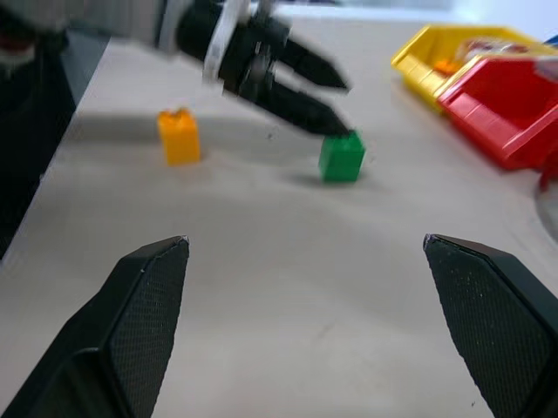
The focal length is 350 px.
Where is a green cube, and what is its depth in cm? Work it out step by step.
Position in the image: (342, 156)
Endpoints: (342, 137), (342, 181)
Size in pixels = 181 − 137 = 44 px
Real size ≈ 3.8 cm
Distance = focal length × real size / size in pixels = 350 × 3.8 / 44 = 30.2 cm
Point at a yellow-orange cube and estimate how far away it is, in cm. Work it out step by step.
Position in the image: (177, 126)
Endpoints: (175, 112), (183, 163)
Size in pixels = √((183 − 175)² + (163 − 112)²) = 52 px
Real size ≈ 4.4 cm
Distance = focal length × real size / size in pixels = 350 × 4.4 / 52 = 29.6 cm
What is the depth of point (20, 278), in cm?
21.1
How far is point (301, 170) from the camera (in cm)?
31.1
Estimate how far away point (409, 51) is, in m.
0.47
